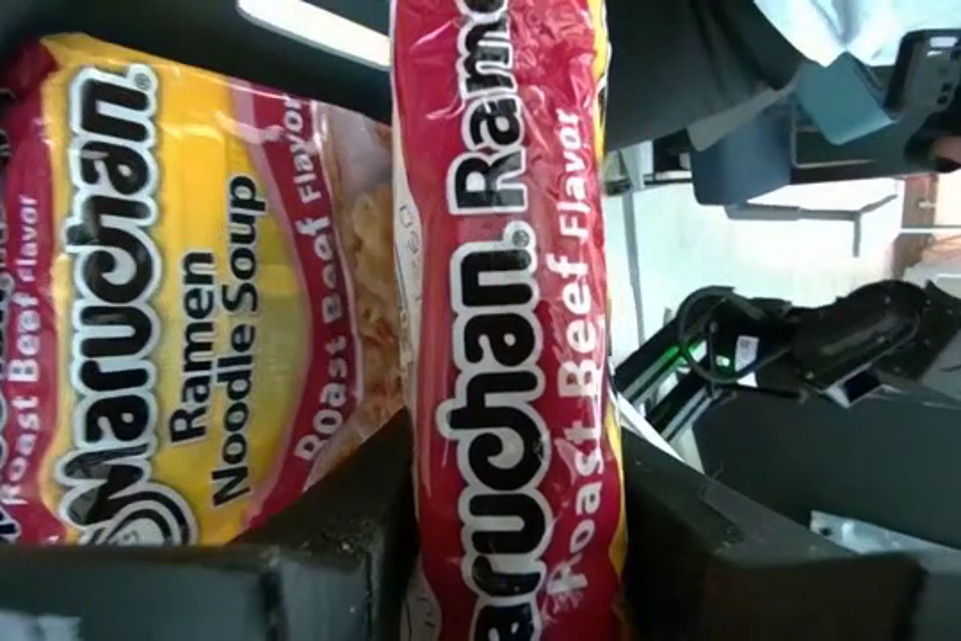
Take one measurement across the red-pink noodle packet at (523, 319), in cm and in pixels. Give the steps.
Physical size ≈ 2.6 cm
Edge pixels: (409, 322), (607, 318)
Apparent size = √((607 - 409)² + (322 - 318)²) = 198 px
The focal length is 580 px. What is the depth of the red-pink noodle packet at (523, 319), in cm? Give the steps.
Depth = focal length × physical size / apparent size = 580 × 2.6 / 198 = 7.6 cm
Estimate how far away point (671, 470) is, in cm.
7.7
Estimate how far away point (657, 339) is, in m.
0.392
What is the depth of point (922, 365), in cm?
34.9
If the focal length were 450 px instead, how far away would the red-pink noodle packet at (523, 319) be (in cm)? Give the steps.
Depth = focal length × physical size / apparent size = 450 × 2.6 / 198 = 5.9 cm
